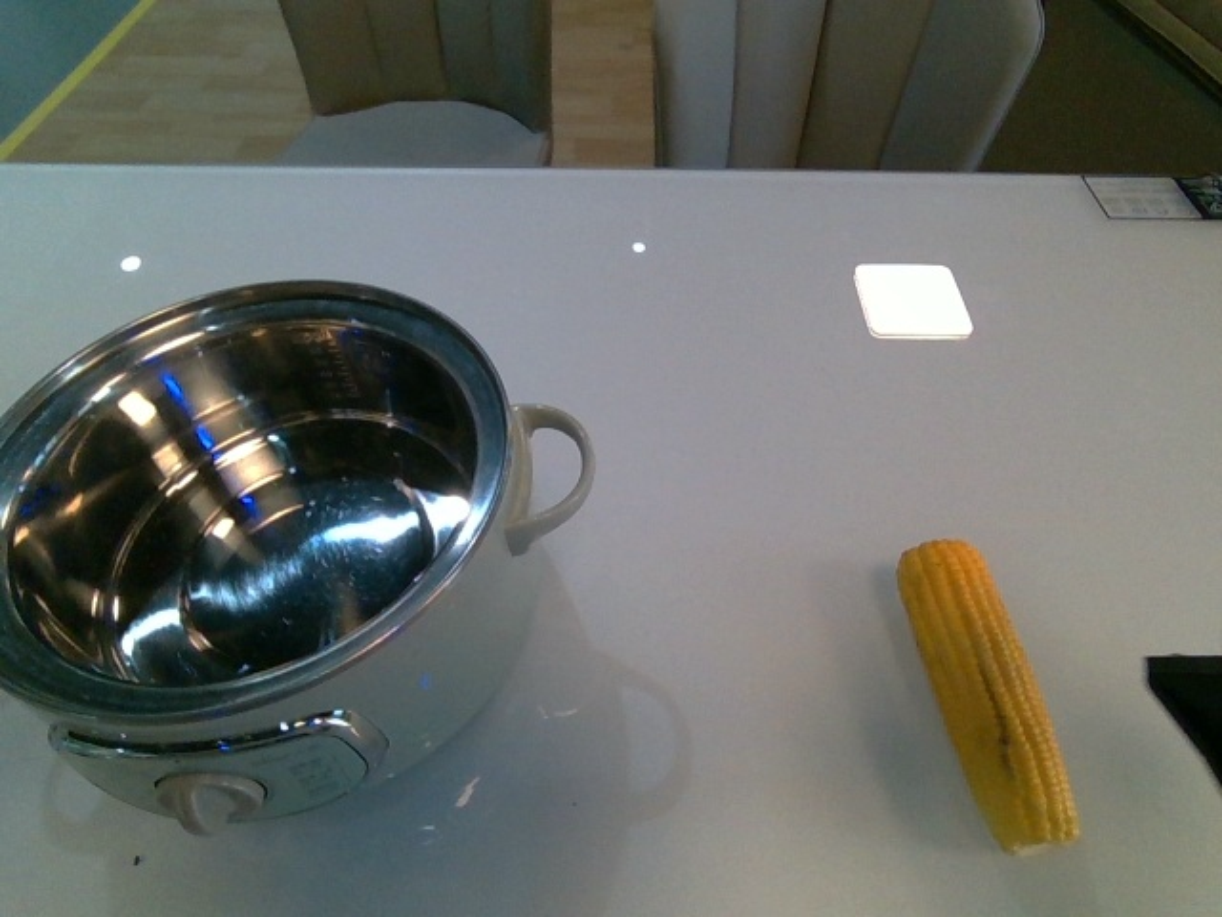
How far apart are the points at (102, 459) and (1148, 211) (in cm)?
88.2
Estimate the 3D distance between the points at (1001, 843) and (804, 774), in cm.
11.0
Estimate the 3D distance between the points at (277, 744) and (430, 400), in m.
0.17
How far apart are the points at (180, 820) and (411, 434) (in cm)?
23.5
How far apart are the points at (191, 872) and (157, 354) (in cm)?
24.7
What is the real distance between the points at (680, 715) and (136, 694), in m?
0.26
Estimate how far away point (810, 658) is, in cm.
45.3
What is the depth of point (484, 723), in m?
0.39
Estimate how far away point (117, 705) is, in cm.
27.1
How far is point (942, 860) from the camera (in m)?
0.36
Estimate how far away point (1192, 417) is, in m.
0.24
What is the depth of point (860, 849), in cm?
37.2
